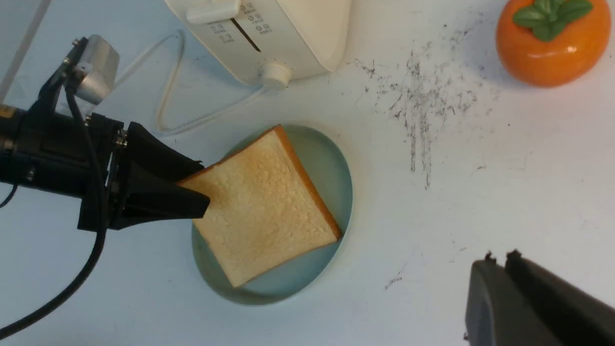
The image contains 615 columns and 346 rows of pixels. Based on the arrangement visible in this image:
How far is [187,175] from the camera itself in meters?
0.449

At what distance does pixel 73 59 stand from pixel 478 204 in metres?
0.340

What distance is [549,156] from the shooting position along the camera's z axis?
1.181ft

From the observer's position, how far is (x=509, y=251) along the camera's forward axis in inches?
13.71

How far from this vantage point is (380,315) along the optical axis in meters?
0.381

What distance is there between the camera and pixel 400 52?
1.559 ft

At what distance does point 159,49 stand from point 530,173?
22.76 inches

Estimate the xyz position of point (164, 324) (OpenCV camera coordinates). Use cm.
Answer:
(-15.6, 16.5, 49.9)

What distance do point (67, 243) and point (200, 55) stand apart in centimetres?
32.3

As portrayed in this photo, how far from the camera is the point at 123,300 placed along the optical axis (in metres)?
0.546

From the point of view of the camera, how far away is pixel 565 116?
36.5cm

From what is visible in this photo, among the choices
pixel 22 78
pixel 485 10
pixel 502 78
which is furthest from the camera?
pixel 22 78

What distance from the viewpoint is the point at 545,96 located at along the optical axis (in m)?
0.379

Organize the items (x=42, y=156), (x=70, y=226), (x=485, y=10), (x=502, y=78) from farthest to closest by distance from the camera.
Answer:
(x=70, y=226) → (x=485, y=10) → (x=502, y=78) → (x=42, y=156)

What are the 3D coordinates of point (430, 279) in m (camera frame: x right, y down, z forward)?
(0.101, 0.088, 0.371)

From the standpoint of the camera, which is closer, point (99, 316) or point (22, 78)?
point (99, 316)

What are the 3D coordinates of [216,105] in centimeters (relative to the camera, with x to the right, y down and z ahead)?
(-11.9, -8.8, 59.9)

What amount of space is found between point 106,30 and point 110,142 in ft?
1.792

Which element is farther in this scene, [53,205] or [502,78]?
[53,205]

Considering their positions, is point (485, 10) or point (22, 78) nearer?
point (485, 10)

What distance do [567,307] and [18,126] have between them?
377mm

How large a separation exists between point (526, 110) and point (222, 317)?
34.7 cm

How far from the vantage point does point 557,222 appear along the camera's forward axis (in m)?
0.339
